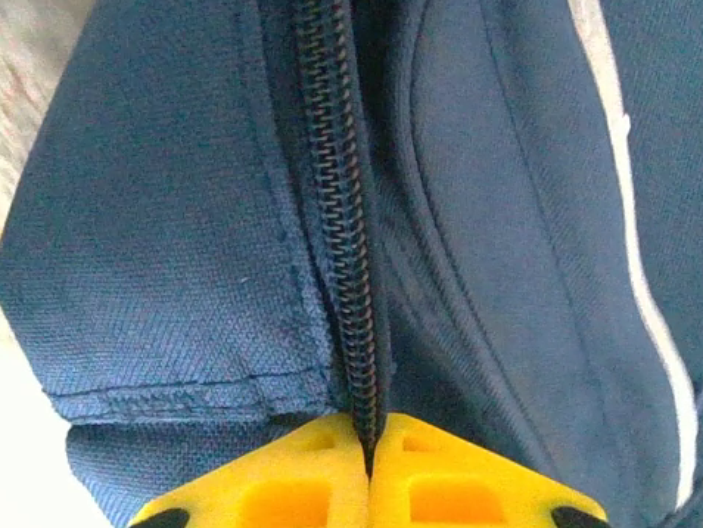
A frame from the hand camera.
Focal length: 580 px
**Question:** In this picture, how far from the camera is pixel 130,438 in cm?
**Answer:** Around 10.4 centimetres

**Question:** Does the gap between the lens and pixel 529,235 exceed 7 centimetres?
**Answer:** Yes

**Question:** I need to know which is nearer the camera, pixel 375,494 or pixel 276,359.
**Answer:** Pixel 375,494

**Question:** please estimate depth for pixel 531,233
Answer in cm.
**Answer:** Around 14.1 centimetres

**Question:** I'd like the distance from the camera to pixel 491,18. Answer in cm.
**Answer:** Around 12.2 centimetres

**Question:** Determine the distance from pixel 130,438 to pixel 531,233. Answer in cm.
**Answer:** Around 9.9 centimetres

